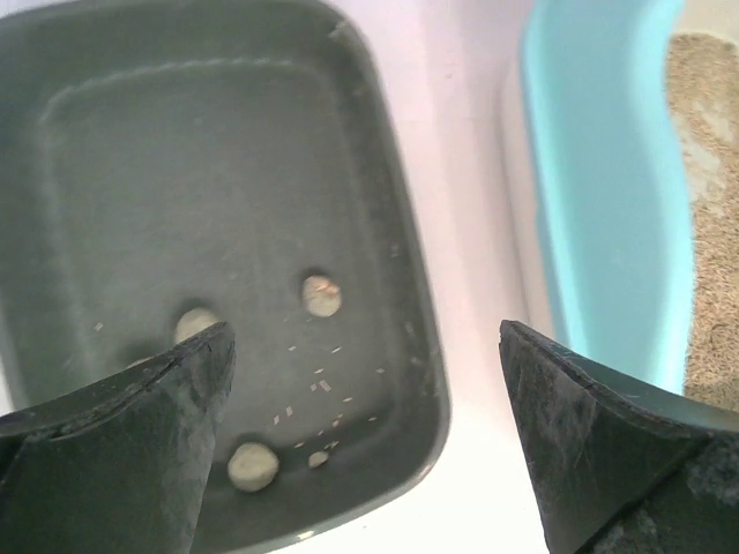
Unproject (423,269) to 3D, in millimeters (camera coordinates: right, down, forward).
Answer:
(34, -6, 307)

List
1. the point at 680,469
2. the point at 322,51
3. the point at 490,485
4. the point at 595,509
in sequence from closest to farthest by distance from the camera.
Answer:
the point at 680,469 → the point at 595,509 → the point at 322,51 → the point at 490,485

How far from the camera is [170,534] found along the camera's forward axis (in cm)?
10.2

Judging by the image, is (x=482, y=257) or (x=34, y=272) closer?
(x=34, y=272)

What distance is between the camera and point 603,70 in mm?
256

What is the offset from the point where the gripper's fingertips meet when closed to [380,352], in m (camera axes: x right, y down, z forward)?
(0.008, 0.041, 0.211)

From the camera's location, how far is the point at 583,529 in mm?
92

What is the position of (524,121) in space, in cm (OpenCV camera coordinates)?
(10.2, -10.5, 30.0)

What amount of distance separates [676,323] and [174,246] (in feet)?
1.080

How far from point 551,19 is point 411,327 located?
8.99 inches

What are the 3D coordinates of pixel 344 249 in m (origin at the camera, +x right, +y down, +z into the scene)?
(-0.022, -0.022, 0.357)

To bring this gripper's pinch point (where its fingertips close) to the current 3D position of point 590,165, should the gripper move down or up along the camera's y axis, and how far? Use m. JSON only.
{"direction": "up", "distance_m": 0.087}

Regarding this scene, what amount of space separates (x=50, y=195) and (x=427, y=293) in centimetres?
27.1

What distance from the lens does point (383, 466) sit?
1.059ft

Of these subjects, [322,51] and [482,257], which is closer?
[322,51]

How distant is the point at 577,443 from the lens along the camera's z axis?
0.094 meters

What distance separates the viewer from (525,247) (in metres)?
0.379

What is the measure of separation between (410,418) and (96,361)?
232 millimetres

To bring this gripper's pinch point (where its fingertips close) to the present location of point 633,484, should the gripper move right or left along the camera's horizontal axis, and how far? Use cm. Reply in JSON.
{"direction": "right", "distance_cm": 4.5}

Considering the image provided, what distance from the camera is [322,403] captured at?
34.9 centimetres

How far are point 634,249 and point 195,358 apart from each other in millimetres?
239

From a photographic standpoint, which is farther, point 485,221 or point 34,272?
point 485,221

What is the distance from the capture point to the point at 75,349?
0.307 m

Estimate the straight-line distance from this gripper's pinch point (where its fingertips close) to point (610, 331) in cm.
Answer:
19.6

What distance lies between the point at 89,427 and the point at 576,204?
11.07 inches

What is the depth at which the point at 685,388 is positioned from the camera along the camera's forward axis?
1.338 feet

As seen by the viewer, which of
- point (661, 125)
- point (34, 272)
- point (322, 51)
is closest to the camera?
point (661, 125)
